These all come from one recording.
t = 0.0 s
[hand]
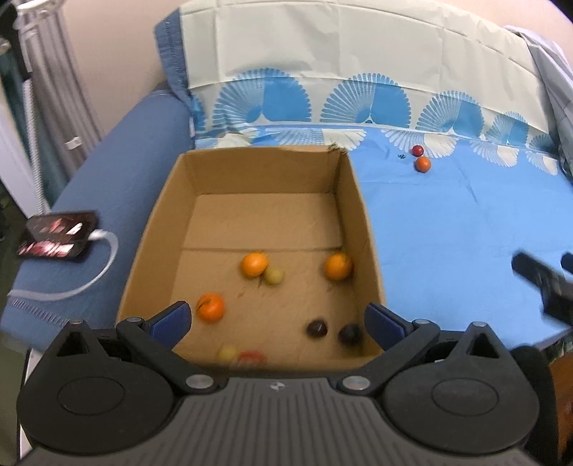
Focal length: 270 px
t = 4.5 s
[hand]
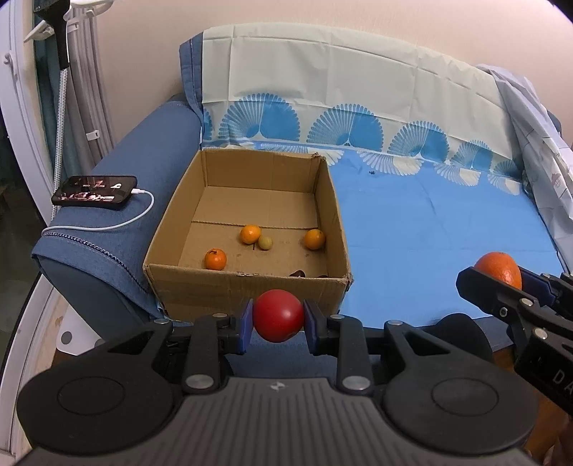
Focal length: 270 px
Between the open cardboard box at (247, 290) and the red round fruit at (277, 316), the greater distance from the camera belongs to the open cardboard box.
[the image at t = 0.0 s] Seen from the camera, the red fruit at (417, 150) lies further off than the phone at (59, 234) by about 13.3 inches.
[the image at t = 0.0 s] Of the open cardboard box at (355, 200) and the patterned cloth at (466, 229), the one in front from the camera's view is the open cardboard box.
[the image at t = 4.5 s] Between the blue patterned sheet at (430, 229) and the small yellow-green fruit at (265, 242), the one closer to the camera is the small yellow-green fruit.
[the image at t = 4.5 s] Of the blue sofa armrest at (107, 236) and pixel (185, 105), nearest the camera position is the blue sofa armrest at (107, 236).
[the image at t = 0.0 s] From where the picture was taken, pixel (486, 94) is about 22.7 inches away.
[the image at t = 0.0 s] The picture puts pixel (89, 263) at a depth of 10.5 inches.
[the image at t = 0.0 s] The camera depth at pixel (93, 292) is 10.3 inches.
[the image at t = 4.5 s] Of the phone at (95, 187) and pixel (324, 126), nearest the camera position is the phone at (95, 187).
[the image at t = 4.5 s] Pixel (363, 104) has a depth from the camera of 31.0 inches.
